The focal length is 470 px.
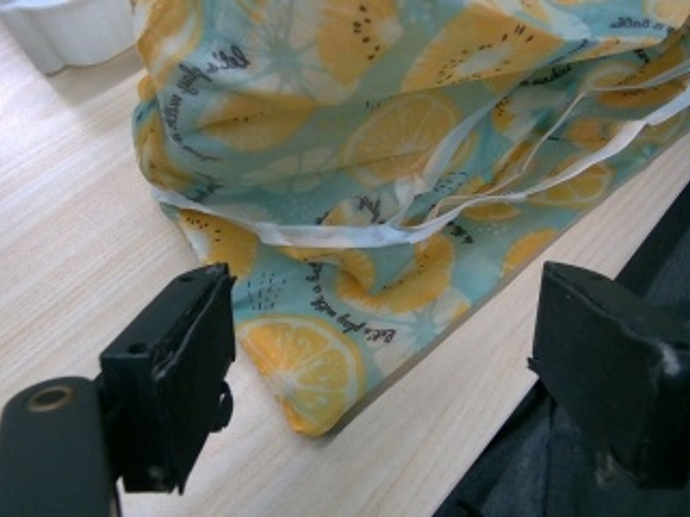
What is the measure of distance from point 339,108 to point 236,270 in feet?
0.229

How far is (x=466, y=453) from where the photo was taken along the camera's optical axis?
0.156 m

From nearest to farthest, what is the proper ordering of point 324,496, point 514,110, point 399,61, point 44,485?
point 44,485 < point 399,61 < point 324,496 < point 514,110

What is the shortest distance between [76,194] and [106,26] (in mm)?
87

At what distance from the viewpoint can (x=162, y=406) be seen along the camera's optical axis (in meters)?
0.068

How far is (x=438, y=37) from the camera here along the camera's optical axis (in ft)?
0.388

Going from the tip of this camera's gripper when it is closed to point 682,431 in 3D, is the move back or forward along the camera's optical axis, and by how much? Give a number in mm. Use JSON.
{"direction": "back", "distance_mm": 49}

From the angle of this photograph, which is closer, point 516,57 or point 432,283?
point 516,57

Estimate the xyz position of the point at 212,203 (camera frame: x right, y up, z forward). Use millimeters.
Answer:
(-50, 21, 179)

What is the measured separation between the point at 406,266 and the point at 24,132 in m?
0.190

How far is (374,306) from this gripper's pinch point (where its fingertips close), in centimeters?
5.8

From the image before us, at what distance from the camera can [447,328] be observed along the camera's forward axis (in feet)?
0.573

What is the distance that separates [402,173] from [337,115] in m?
0.039

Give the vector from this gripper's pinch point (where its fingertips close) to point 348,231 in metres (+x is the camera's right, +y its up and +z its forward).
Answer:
(-0.010, 0.017, 0.050)

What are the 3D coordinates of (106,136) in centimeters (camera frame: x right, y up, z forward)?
(-11.1, 5.7, 21.8)

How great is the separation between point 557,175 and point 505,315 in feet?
0.197

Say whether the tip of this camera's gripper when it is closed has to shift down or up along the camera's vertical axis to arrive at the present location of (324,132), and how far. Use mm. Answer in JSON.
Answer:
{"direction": "up", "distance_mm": 49}

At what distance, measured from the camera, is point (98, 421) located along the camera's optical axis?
0.200 feet

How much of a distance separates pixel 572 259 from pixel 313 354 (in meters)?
0.112

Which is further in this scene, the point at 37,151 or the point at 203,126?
the point at 37,151

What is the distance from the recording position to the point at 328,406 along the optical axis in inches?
6.01

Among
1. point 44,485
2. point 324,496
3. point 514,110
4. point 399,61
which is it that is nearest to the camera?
point 44,485

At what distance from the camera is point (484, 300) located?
180 millimetres

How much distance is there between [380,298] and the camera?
173 millimetres

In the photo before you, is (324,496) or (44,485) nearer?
(44,485)

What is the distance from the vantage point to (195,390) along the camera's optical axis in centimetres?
8.0

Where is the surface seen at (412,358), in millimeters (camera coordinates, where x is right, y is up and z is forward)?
(25, -36, 170)
